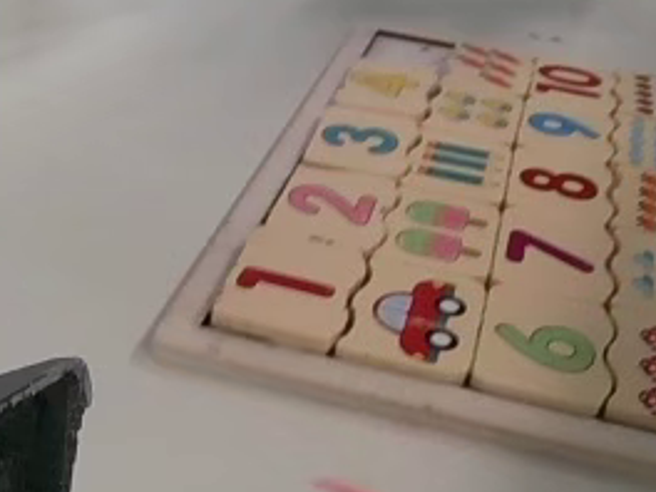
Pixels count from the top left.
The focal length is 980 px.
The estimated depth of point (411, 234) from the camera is 24.6 centimeters.
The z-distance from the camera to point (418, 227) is 24.9 centimeters.
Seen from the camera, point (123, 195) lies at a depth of 25.6 centimeters.
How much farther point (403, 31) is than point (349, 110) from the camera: 6.8 centimeters.
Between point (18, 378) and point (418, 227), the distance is 16.8 centimeters.
